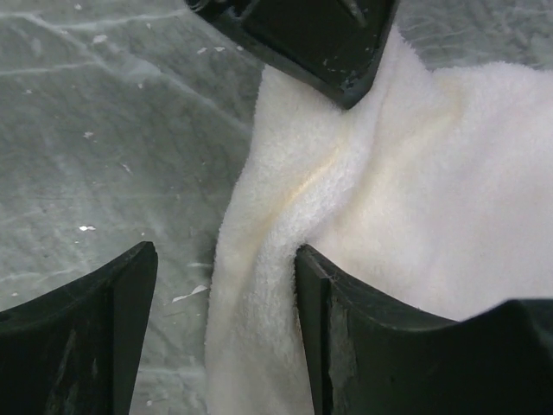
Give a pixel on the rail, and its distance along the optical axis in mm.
I can't answer that: there isn't a rail in the photo.
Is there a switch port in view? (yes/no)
No
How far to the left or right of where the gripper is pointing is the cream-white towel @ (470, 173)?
106 millimetres right
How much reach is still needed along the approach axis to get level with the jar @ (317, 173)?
I can't spot any jar.
